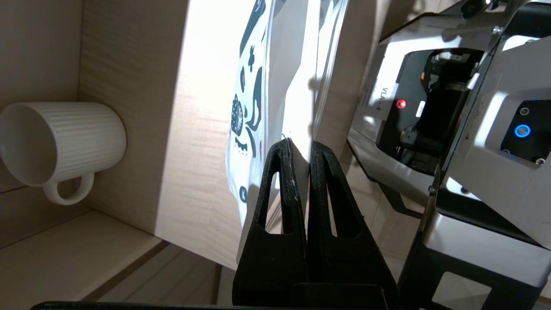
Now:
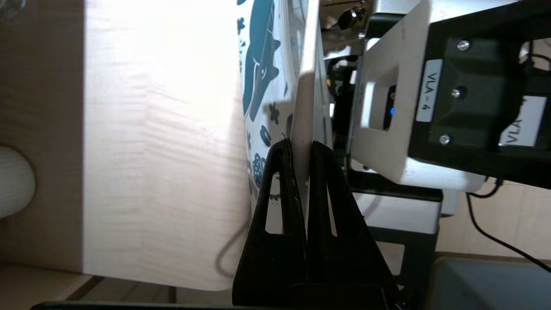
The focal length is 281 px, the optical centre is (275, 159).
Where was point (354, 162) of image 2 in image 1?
[451, 182]
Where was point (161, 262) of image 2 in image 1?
[225, 244]
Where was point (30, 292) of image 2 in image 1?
[112, 244]
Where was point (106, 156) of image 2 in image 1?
[190, 131]
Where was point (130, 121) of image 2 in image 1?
[218, 99]
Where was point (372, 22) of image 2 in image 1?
[520, 14]
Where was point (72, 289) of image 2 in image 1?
[144, 250]
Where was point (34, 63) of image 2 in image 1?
[140, 29]
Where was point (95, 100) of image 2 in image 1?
[189, 73]
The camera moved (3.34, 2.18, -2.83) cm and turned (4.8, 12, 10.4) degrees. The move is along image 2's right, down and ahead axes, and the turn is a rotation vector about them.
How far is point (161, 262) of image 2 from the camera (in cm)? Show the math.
Same point in image 1: (225, 244)
Lens distortion: small
Without the rotation = (225, 244) rotated by (-4.8, -12, -10.4) degrees = (179, 290)
Shift in y = 290 - 262 = 28 px
Pixels from centre = 290 - 159 = 131 px
Depth = (focal length · move down - pixels from centre · move ahead) / shift = (281 · 2.18 - 131 · (-2.83)) / 28 = (612.58 - (-370.73)) / 28 = 983.31 / 28 = 35.1 cm
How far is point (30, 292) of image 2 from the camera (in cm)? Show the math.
Same point in image 1: (112, 244)
Lens distortion: small
Without the rotation = (112, 244) rotated by (-4.8, -12, -10.4) degrees = (38, 327)
Shift in y = 327 - 292 = 35 px
Pixels from centre = 327 - 159 = 168 px
Depth = (focal length · move down - pixels from centre · move ahead) / shift = (281 · 2.18 - 168 · (-2.83)) / 35 = (612.58 - (-475.44)) / 35 = 1088.02 / 35 = 31.1 cm
